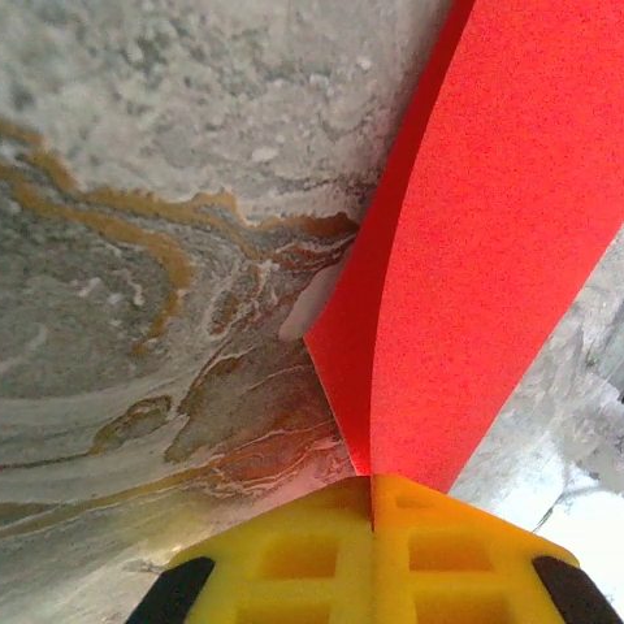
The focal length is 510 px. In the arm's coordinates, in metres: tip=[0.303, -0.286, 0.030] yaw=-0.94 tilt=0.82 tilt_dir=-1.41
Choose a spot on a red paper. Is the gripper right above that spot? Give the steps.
Red paper: at (568, 98)
Going straight down, the gripper lands at: (315, 449)
Gap right in the picture ≈ 0.050 m
Gap up in the picture ≈ 0.057 m
Picture right, in the arm's axes = (cos(yaw), sin(yaw)) = (cos(-0.94), sin(-0.94)) = (0.590, -0.808)
Picture up, in the arm's axes = (-sin(yaw), cos(yaw)) = (0.808, 0.590)
Move = gap right · picture right + gap up · picture up = 0.050 · (0.590, -0.808) + 0.057 · (0.808, 0.590) = (0.076, -0.007) m
New position = tip + move = (0.303, -0.286) + (0.076, -0.007) = (0.379, -0.293) m
Length of the move = √(0.076² + (-0.007)²) = 0.076 m
Lined up (within 0.02 m)? 0.076 ≥ 0.02, so no
